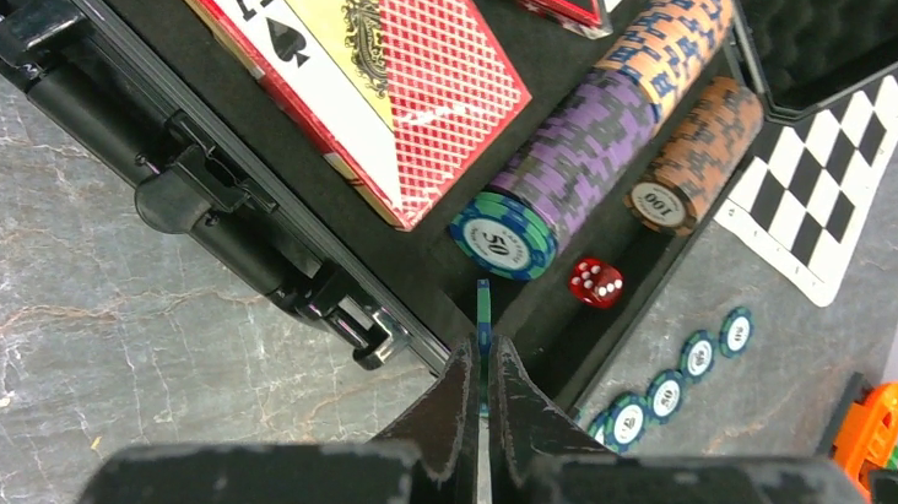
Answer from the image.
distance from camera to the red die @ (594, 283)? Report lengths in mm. 238mm
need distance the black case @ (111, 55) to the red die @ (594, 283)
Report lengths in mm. 186mm
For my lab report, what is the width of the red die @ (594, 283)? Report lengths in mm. 24mm
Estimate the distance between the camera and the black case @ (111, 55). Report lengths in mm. 135mm
